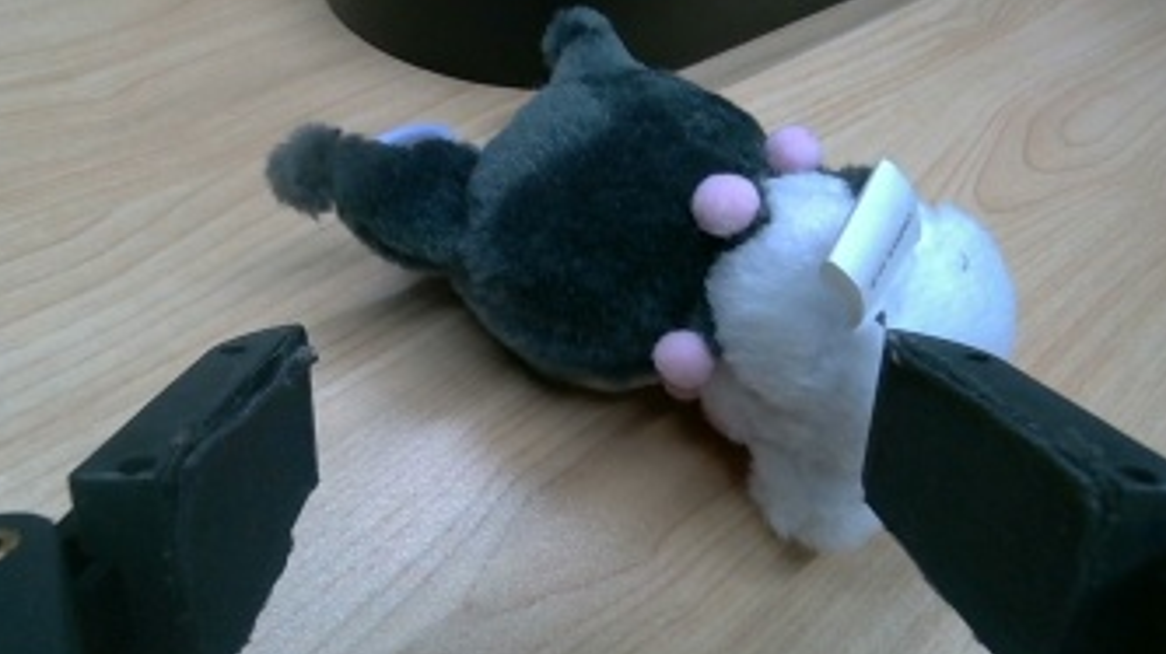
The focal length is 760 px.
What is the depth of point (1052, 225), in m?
0.201
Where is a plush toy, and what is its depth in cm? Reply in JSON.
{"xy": [639, 239], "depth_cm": 12.8}
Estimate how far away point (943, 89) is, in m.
0.243
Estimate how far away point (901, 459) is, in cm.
8.6
